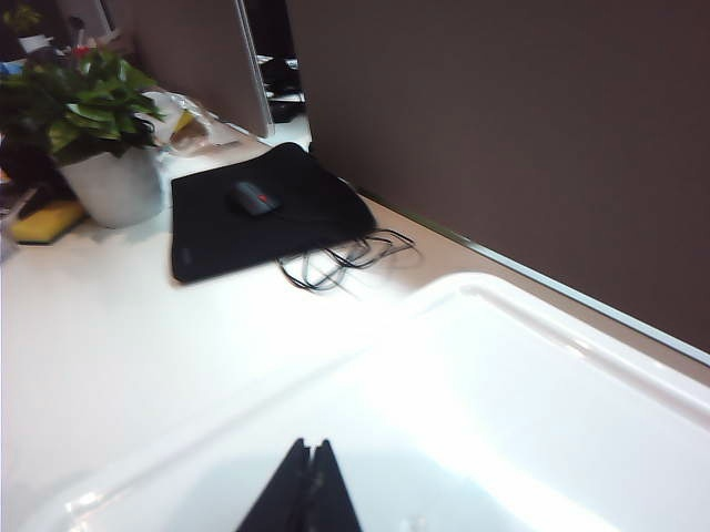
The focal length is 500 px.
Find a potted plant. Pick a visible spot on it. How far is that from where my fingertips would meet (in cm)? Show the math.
Where the fingertips would meet: pixel (314, 460), depth ≈ 9.6 cm
Potted plant: pixel (78, 110), depth ≈ 69.6 cm
Forward = object depth − fingertip depth = 69.6 − 9.6 = 60.0 cm
Right of the fingertips ≈ -38.0 cm
Down from the fingertips ≈ -24.9 cm
Straight-line distance = √(forward² + right² + down²) = √(60.0² + (-38.0)² + (-24.9)²) = 75.3 cm
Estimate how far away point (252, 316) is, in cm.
60.1
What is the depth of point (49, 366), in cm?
57.1
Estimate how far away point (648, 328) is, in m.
0.487
